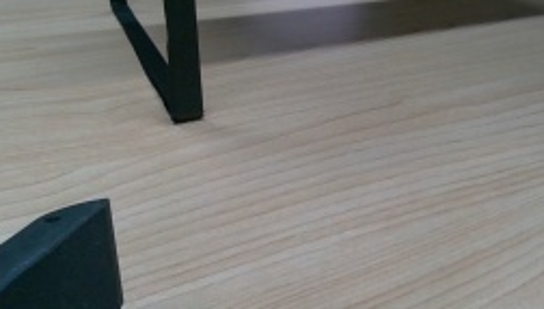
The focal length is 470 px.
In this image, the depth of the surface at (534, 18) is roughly 49.9 centimetres.
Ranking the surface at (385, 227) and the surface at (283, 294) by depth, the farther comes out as the surface at (385, 227).
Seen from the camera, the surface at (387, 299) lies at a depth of 17.4 centimetres.
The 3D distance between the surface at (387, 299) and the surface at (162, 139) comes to 16.4 centimetres.
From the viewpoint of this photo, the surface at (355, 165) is 25.6 centimetres away.
